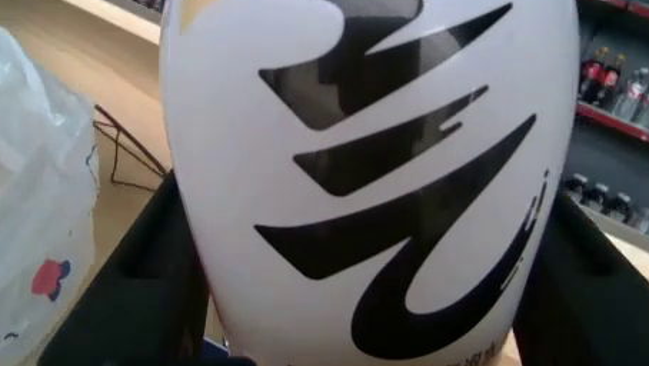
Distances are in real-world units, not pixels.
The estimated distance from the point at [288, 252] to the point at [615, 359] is five centimetres.
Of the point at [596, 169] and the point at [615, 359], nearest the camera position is the point at [615, 359].
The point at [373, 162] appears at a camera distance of six centimetres.
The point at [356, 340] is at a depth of eight centimetres.
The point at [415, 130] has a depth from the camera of six centimetres.
